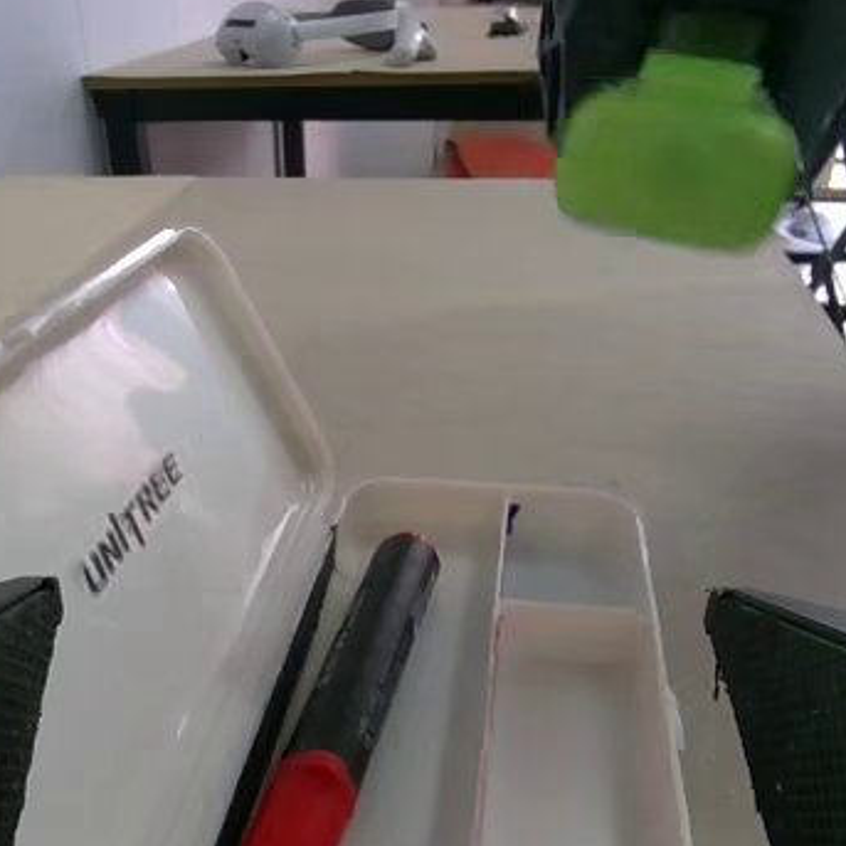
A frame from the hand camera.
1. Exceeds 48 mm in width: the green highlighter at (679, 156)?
No.
